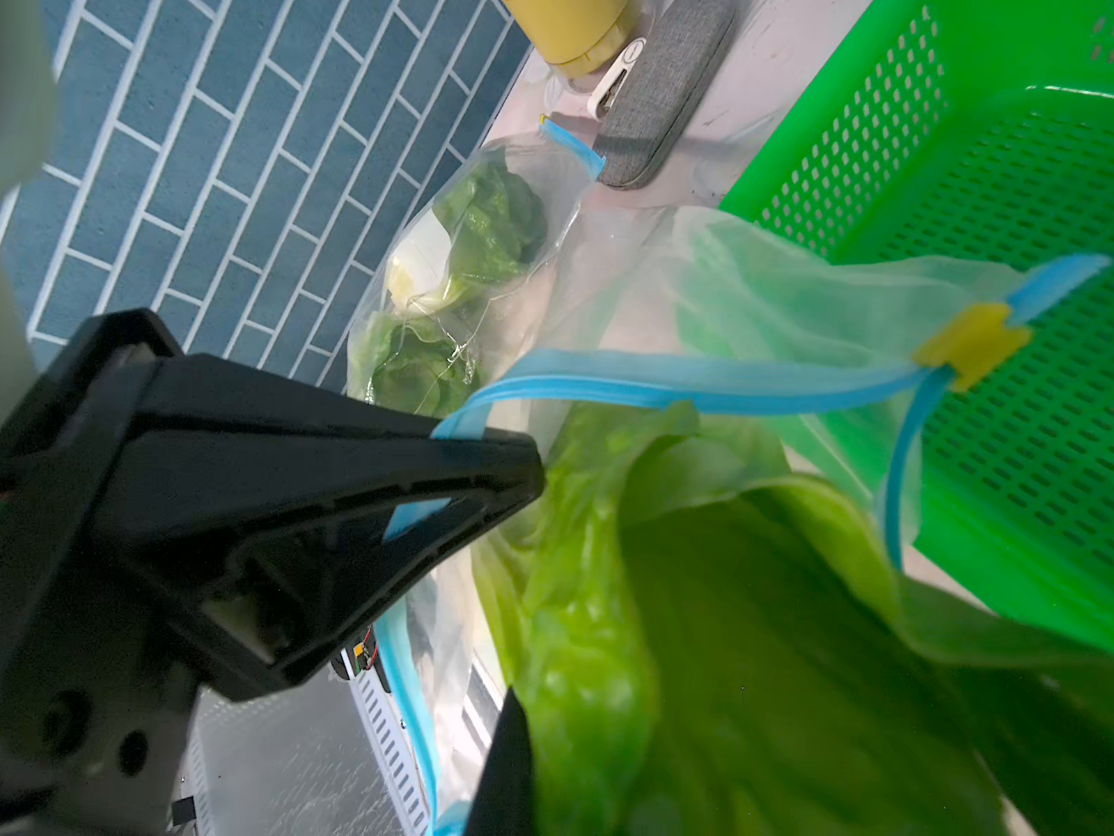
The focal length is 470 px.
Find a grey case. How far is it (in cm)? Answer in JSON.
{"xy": [691, 36], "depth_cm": 38.4}
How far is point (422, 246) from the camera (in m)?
0.416
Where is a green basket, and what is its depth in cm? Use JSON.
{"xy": [988, 129], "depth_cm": 27.4}
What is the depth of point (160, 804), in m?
0.084
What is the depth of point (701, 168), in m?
0.387
